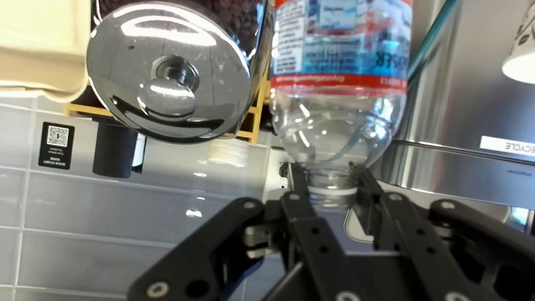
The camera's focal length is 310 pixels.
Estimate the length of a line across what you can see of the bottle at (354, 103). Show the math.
Physical size ≈ 6.3 cm
Edge pixels: (271, 101), (404, 105)
Size in the image = √((404 - 271)² + (105 - 101)²) = 133 px
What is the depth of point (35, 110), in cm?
50.7
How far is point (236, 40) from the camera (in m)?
0.235
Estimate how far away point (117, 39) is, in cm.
22.0
